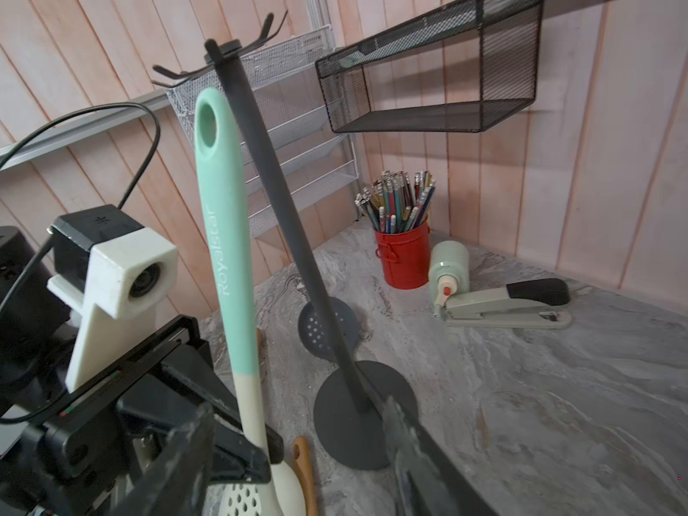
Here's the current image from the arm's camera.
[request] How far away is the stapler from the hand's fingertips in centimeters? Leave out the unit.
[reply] 42.1
